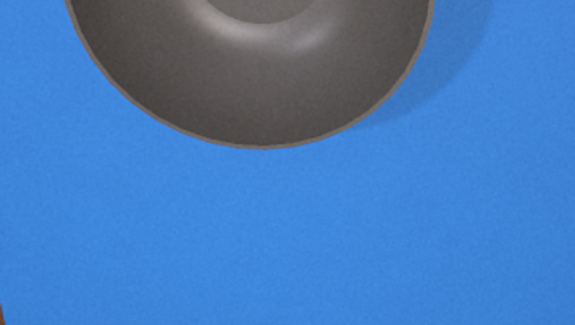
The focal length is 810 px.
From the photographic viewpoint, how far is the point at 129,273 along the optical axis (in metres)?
0.584

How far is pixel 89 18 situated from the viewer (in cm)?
41.7

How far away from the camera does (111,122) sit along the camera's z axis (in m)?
0.507

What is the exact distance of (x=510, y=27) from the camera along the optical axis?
0.446 m

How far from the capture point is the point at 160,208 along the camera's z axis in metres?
0.545

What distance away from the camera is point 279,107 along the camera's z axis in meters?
0.453
